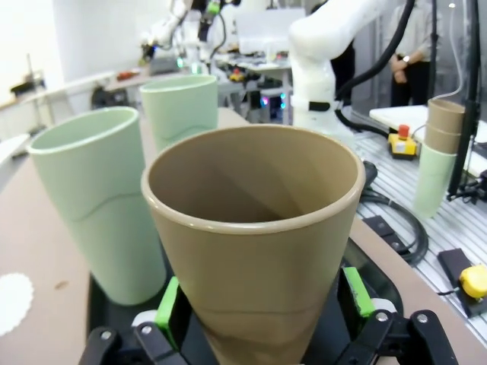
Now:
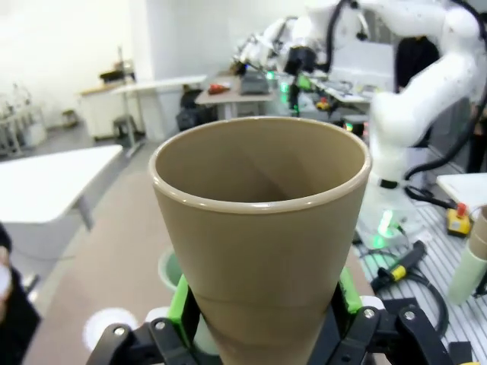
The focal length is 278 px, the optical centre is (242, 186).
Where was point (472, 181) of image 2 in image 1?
[404, 111]
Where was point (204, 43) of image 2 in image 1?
[112, 42]
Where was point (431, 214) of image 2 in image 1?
[370, 144]
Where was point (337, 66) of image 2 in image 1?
[246, 37]
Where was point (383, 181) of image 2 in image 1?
[312, 103]
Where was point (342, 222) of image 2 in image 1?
on the gripper
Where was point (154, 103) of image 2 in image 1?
[65, 107]
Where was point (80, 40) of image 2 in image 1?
out of view
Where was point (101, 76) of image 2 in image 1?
[12, 90]
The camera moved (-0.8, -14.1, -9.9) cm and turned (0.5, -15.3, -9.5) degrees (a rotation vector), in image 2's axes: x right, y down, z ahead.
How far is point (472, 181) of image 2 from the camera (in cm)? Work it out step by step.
In image 1: (404, 111)
Lens distortion: too large to triangulate
Estimated depth ≈ 85.5 cm
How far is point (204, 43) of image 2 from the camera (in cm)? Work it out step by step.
In image 1: (112, 42)
Lens distortion: too large to triangulate
Estimated depth ≈ 427.7 cm
